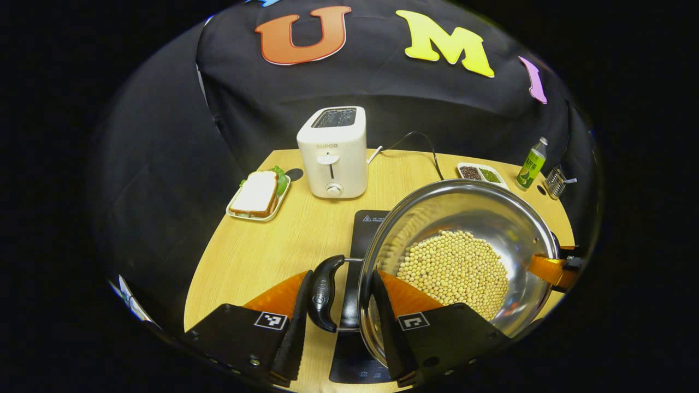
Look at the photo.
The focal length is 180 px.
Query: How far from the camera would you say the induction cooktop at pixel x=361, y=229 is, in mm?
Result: That's 256 mm.
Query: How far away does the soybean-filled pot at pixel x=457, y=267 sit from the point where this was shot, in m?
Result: 0.172 m from the camera.
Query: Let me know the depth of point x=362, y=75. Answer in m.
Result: 0.375 m from the camera.
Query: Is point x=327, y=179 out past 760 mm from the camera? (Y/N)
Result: N
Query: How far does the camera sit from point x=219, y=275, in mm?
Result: It's about 234 mm away.
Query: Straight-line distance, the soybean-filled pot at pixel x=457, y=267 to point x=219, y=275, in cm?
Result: Around 39.3 cm, point to point.
